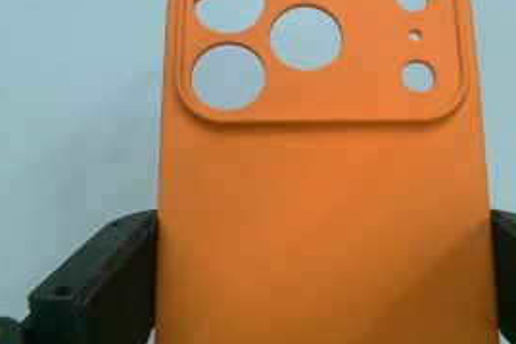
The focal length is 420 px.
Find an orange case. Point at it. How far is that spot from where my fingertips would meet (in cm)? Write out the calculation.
Where the fingertips would meet: pixel (314, 237), depth ≈ 11.4 cm
Orange case: pixel (327, 323), depth ≈ 8.1 cm
Ahead = object depth − fingertip depth = 8.1 − 11.4 = -3.3 cm
Right of the fingertips ≈ 0.0 cm
Down from the fingertips ≈ 1.5 cm
Straight-line distance = √(ahead² + right² + down²) = √((-3.3)² + 0.0² + 1.5²) = 3.6 cm
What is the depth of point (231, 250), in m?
0.08
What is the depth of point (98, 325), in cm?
6.2
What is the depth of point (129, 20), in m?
0.23
